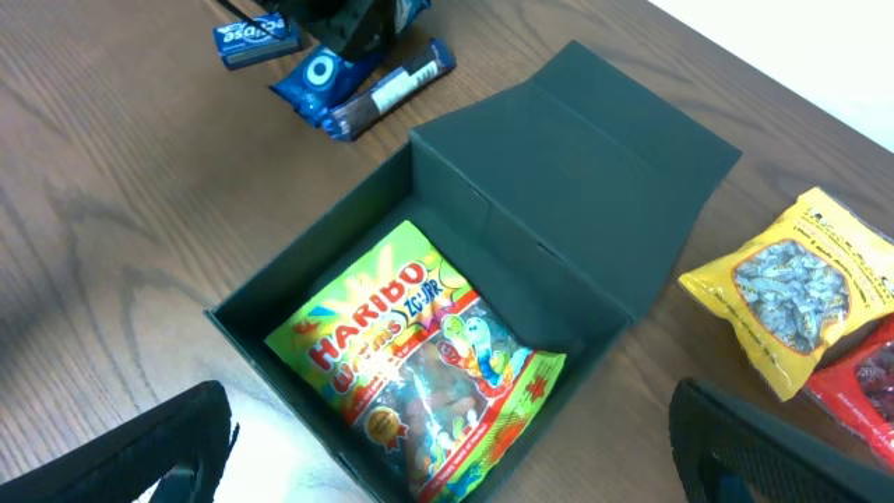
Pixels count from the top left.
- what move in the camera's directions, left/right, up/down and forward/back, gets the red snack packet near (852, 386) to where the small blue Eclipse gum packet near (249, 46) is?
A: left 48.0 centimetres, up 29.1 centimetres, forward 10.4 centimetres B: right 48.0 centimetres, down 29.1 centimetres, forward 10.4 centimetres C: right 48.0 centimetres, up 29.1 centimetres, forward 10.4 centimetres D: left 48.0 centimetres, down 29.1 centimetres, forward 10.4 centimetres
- A
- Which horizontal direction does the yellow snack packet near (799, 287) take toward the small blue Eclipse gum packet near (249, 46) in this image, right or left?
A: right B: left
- B
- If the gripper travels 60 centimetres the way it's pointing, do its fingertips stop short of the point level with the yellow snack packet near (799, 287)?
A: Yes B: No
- B
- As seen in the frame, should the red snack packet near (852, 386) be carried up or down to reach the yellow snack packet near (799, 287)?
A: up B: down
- A
